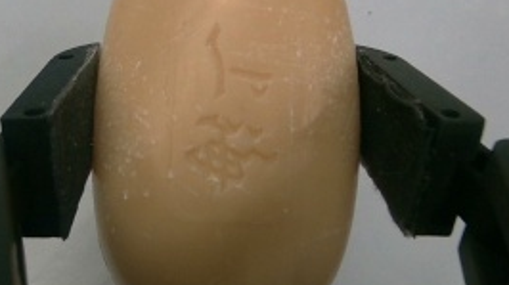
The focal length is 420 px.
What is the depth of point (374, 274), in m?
0.148
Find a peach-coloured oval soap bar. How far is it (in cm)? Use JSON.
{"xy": [226, 159], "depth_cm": 8.1}
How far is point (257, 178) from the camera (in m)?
0.081
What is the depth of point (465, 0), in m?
0.179
